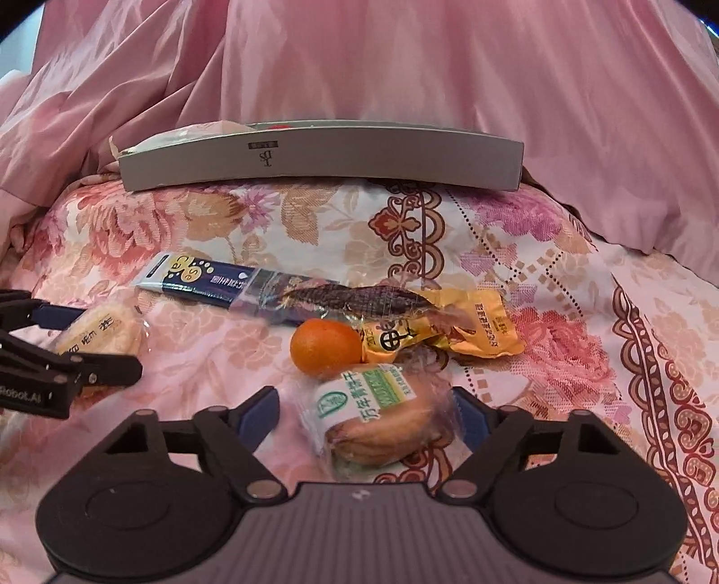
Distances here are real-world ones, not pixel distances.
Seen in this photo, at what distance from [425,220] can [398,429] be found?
0.466 feet

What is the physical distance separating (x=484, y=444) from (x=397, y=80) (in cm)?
45.6

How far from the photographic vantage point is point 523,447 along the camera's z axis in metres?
0.074

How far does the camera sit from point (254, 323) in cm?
20.0

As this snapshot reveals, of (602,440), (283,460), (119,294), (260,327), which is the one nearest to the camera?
(602,440)

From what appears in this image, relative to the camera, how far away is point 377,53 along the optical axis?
1.155ft

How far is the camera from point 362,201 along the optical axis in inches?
8.59

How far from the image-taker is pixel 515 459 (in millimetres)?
68

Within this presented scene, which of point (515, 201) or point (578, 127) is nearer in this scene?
point (515, 201)

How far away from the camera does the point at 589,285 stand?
0.187 meters

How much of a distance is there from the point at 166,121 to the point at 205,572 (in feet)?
1.760

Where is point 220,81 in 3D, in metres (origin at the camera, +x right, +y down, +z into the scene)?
(-0.214, -0.348, 0.379)

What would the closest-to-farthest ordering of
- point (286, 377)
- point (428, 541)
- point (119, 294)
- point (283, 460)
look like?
1. point (428, 541)
2. point (283, 460)
3. point (286, 377)
4. point (119, 294)

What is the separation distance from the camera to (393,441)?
121 mm

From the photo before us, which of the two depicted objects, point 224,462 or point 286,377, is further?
point 286,377

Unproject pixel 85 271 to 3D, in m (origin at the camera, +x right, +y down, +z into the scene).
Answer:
(-0.277, -0.041, 0.245)

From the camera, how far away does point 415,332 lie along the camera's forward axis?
0.173 m

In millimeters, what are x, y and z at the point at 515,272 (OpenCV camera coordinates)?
(102, -27, 206)

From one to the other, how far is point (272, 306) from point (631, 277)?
32.3cm

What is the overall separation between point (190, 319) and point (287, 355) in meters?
0.077

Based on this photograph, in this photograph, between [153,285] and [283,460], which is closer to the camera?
[283,460]

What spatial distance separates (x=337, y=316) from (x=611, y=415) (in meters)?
0.169

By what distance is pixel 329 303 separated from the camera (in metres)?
0.193
